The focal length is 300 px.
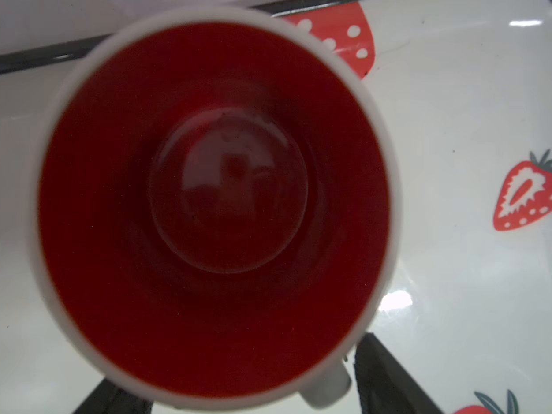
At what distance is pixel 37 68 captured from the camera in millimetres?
117

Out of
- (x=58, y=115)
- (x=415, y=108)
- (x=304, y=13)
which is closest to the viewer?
(x=58, y=115)

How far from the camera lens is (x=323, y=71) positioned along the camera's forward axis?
0.223 feet

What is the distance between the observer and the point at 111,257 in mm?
90

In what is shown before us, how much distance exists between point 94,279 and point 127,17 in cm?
11.9

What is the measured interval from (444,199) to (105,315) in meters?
0.159

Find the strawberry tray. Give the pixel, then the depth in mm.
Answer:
(487,113), 158 mm

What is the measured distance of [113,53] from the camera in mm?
58

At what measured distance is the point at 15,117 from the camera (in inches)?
4.98

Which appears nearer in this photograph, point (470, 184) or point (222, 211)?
point (222, 211)

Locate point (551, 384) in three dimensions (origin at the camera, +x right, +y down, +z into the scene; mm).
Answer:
(151, 90, 181)

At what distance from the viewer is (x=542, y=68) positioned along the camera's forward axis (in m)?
0.154

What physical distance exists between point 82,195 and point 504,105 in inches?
7.64

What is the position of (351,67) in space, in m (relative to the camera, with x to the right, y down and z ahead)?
(0.037, -0.065, 0.146)

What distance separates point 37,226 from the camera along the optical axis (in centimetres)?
6.1

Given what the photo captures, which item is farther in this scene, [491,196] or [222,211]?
[491,196]

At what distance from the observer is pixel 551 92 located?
0.511ft

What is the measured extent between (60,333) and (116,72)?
0.135 metres
